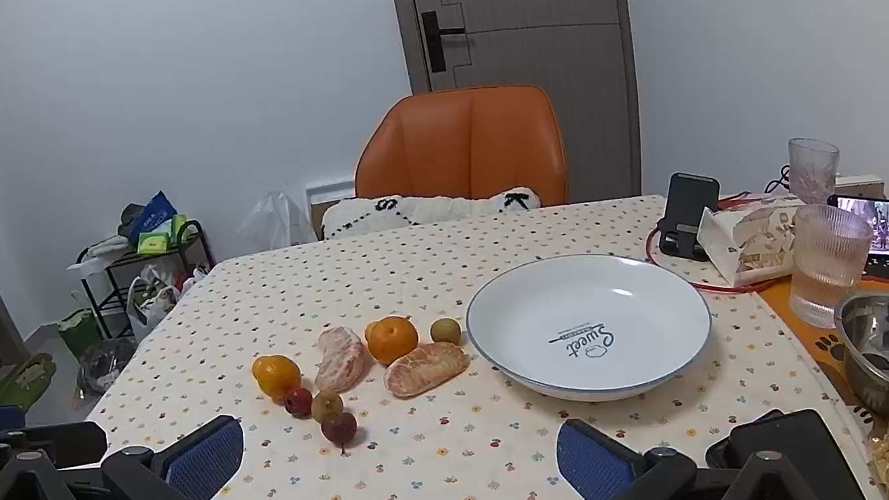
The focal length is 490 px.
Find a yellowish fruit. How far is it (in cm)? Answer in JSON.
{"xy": [443, 330], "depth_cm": 43.6}
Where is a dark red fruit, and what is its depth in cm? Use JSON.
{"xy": [297, 398], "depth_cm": 38.8}
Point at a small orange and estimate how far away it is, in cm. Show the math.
Position in the image: (392, 336)
Endpoints: (369, 350), (412, 324)
Apparent size = √((412 − 369)² + (350 − 324)²) = 50 px
Actual size ≈ 4.3 cm
Depth = focal length × actual size ÷ apparent size = 490 × 4.3 ÷ 50 = 42.1 cm
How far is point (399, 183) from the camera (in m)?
1.05
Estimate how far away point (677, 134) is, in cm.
139.3
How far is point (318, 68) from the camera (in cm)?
172.2
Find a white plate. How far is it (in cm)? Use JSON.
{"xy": [579, 327], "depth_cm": 41.8}
